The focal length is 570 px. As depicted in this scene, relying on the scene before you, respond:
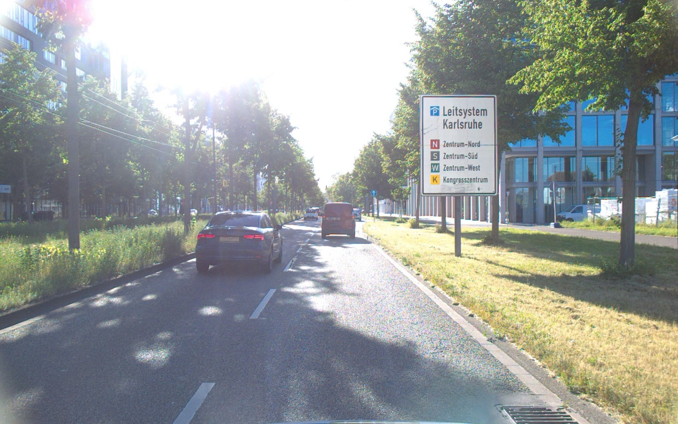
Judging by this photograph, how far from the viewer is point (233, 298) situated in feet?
33.1

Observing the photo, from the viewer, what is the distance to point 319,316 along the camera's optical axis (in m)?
8.51

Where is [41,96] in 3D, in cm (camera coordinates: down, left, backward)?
(-589, 1674, -3145)

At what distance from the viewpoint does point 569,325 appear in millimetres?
7517

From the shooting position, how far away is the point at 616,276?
1232cm

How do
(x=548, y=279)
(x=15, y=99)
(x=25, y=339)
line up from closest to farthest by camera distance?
1. (x=25, y=339)
2. (x=548, y=279)
3. (x=15, y=99)

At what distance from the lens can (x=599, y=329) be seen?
7.26m

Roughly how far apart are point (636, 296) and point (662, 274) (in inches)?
139

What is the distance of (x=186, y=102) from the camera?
22.1m

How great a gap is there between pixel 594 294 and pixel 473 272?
10.6 ft

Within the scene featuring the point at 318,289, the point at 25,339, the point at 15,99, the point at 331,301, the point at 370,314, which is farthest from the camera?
the point at 15,99

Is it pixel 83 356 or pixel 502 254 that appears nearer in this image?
pixel 83 356

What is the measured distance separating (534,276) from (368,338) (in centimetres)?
755

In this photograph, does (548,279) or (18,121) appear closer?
(548,279)

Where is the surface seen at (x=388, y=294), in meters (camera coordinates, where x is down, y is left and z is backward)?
(1.53, -0.83, -10.64)

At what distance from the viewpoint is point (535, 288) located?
10988 millimetres

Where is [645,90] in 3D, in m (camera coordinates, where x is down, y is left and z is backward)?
(-2.35, -6.30, -11.93)

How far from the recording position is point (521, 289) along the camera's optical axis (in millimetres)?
10781

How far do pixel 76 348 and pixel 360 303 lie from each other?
15.1 ft

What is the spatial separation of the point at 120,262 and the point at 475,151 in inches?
428

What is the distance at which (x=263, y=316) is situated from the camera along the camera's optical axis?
8336 mm

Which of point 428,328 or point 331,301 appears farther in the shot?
point 331,301

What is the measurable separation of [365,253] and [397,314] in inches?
444
